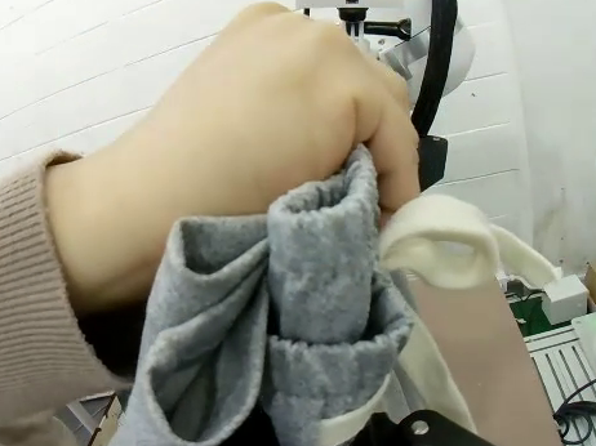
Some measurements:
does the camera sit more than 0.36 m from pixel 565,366 yes
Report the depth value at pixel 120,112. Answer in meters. 1.713 m
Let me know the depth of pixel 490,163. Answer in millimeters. 1658 mm
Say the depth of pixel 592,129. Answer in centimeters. 154.2 cm
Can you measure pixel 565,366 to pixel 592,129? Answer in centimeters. 121.7 cm
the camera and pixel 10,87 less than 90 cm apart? no
